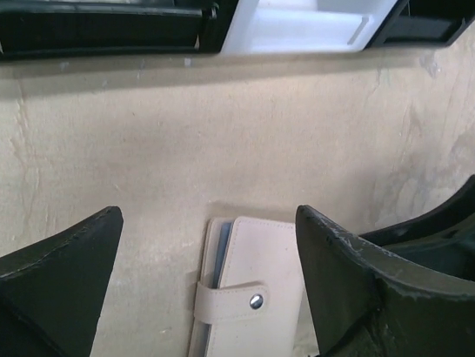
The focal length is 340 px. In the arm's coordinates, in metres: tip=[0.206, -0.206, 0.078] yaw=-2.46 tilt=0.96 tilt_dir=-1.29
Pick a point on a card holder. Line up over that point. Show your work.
Card holder: at (250, 287)
Going straight down, the gripper lands at: (158, 199)
Offset right in the picture ≈ 0.054 m
Offset up in the picture ≈ -0.057 m
Picture right, in the arm's axes = (cos(yaw), sin(yaw)) = (cos(-2.46), sin(-2.46)) = (-0.777, -0.630)
Picture up, in the arm's axes = (-sin(yaw), cos(yaw)) = (0.630, -0.777)
Move = offset right · picture right + offset up · picture up = 0.054 · (-0.777, -0.630) + (-0.057) · (0.630, -0.777) = (-0.078, 0.010) m
New position = tip + move = (0.206, -0.206) + (-0.078, 0.010) = (0.128, -0.196) m
Length of the move = √((-0.078)² + 0.010²) = 0.079 m
Lined up already (within 0.02 m)? 0.079 ≥ 0.02, so no
